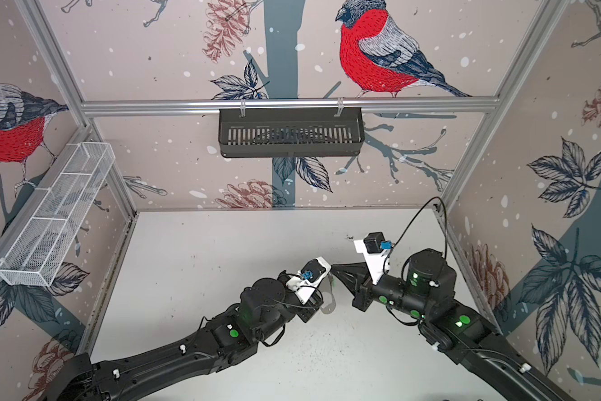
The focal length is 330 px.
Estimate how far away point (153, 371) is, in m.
0.47
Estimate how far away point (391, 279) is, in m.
0.61
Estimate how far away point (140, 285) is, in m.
1.05
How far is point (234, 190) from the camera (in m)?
1.24
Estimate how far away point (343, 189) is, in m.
1.24
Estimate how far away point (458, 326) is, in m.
0.52
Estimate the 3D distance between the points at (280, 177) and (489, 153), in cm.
67.4
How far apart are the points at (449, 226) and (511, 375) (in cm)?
87.7
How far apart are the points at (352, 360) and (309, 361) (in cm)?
11.3
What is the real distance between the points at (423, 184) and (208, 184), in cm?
79.9
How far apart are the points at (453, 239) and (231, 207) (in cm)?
84.1
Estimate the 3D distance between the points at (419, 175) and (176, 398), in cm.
105.8
